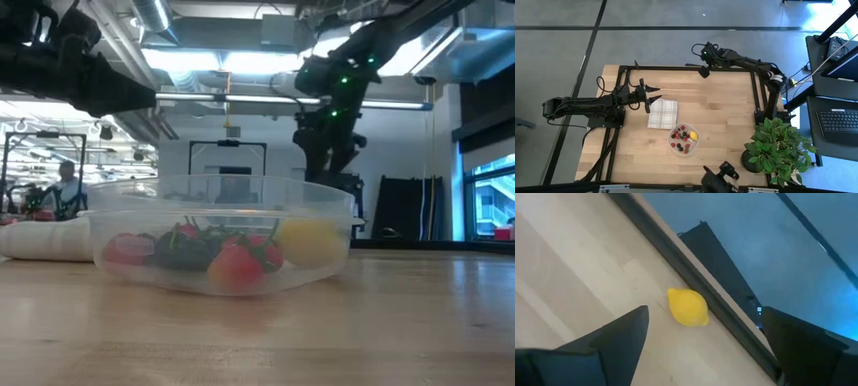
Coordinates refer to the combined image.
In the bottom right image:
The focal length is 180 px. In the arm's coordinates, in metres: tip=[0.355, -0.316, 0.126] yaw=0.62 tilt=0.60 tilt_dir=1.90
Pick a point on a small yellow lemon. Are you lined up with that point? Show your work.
Small yellow lemon: at (687, 306)
Spot straight below the gripper: (677, 322)
Gap right in the image ≈ 0.008 m
Gap up in the image ≈ 0.016 m
Image right, in the arm's axes = (cos(yaw), sin(yaw)) = (cos(0.62), sin(0.62)) = (0.814, 0.581)
Image up, in the arm's axes = (-sin(yaw), cos(yaw)) = (-0.581, 0.814)
Move = gap right × image right + gap up × image up = 0.008 × (0.814, 0.581) + 0.016 × (-0.581, 0.814) = (-0.003, 0.018) m
Goal = tip + move = (0.355, -0.316) + (-0.003, 0.018) = (0.352, -0.298) m
Length of the move = √((-0.003)² + 0.018²) = 0.018 m
Lined up (within 0.02 m)? 0.018 < 0.02, so yes
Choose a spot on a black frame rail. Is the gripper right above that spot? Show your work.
Black frame rail: at (692, 281)
Spot straight below the gripper: (677, 322)
Gap right in the image ≈ 0.016 m
Gap up in the image ≈ 0.050 m
Image right, in the arm's axes = (cos(yaw), sin(yaw)) = (cos(0.62), sin(0.62)) = (0.814, 0.581)
Image up, in the arm's axes = (-sin(yaw), cos(yaw)) = (-0.581, 0.814)
Move = gap right × image right + gap up × image up = 0.016 × (0.814, 0.581) + 0.050 × (-0.581, 0.814) = (-0.016, 0.050) m
Goal = tip + move = (0.355, -0.316) + (-0.016, 0.050) = (0.339, -0.266) m
Length of the move = √((-0.016)² + 0.050²) = 0.052 m
Lined up (within 0.02 m)? 0.052 ≥ 0.02, so no
